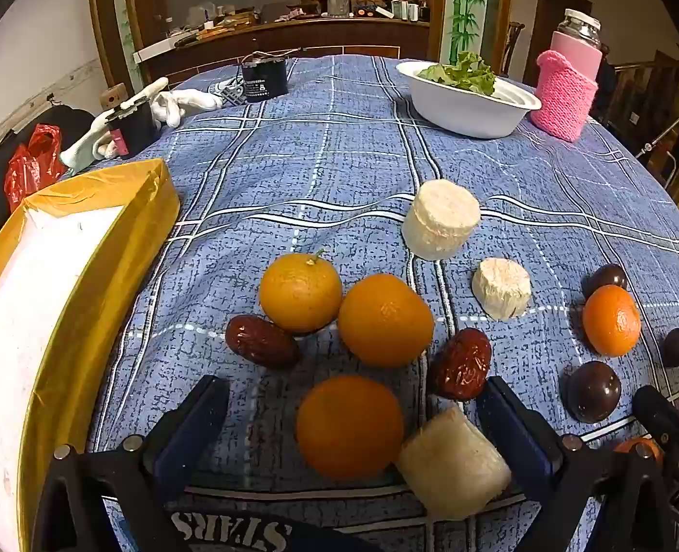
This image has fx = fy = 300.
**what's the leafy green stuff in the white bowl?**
it looks like lettuce or some similar salad greens.

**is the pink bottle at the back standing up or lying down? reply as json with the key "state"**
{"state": "standing up"}

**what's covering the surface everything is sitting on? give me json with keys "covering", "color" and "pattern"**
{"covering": "cloth", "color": "blue", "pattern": "plaid with white and dark lines"}

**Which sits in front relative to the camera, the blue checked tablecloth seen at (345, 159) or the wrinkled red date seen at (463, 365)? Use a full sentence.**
Depth-wise, of the blue checked tablecloth seen at (345, 159) and the wrinkled red date seen at (463, 365), the nearer is the wrinkled red date.

